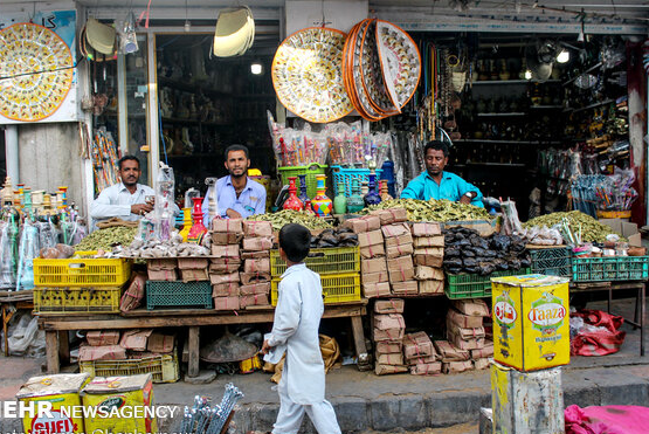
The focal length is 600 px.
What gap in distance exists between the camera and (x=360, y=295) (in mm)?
4937

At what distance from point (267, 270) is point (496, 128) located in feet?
22.0

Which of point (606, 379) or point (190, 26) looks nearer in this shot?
point (606, 379)

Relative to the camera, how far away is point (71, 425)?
260cm

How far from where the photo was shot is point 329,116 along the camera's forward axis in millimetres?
6646

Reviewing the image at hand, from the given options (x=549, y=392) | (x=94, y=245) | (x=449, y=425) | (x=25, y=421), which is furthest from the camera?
(x=94, y=245)

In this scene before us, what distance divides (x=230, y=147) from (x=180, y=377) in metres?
2.29

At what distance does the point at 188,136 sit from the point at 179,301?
410cm

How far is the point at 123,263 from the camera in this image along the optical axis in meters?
4.76

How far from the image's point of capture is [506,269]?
495 centimetres

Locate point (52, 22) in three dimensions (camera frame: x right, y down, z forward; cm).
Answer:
(-289, -206, 640)

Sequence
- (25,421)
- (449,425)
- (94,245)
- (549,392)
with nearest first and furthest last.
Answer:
1. (25,421)
2. (549,392)
3. (449,425)
4. (94,245)

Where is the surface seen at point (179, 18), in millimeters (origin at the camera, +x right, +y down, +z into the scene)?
(-1600, -2192, 6677)

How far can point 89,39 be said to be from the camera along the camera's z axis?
6.17 m

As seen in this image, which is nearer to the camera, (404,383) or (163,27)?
(404,383)

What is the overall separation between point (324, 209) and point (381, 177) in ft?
4.34

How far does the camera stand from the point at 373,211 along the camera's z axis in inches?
215

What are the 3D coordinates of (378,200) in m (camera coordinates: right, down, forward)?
(0.55, -0.17, 6.23)

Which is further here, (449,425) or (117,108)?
(117,108)

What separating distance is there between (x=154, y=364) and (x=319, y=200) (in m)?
2.16

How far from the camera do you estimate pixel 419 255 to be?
194 inches

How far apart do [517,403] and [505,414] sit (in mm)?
101

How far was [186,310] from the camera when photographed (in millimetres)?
4743
